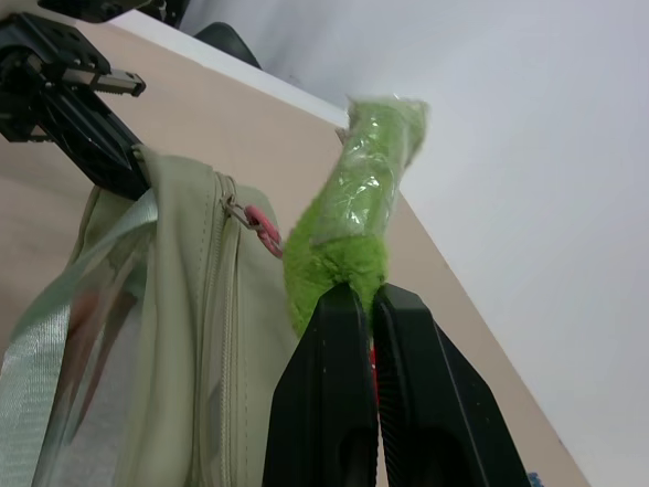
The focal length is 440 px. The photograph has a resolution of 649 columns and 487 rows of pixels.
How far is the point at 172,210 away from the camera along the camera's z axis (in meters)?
0.158

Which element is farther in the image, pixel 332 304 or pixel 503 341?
pixel 503 341

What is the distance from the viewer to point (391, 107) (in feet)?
0.411

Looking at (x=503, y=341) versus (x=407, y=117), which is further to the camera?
(x=503, y=341)

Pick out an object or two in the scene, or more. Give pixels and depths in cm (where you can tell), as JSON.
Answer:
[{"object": "plush", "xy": [360, 198], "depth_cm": 10.4}, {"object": "pink clip", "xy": [263, 231]}]

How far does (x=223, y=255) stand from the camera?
0.157 meters

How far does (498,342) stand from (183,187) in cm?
59.7

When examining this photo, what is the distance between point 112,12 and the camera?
0.206 m

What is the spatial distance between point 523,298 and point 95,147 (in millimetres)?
592

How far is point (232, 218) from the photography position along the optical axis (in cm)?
16.8

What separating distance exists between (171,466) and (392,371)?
0.073m

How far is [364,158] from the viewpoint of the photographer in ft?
0.366

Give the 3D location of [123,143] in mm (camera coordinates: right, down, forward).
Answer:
(-97, -48, 208)

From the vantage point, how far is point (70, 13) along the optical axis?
0.646ft

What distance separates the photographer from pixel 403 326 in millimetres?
75

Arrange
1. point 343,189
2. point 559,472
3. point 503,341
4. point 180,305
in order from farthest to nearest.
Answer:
point 503,341, point 559,472, point 180,305, point 343,189

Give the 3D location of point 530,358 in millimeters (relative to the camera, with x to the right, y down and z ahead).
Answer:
(289, 161, 604)
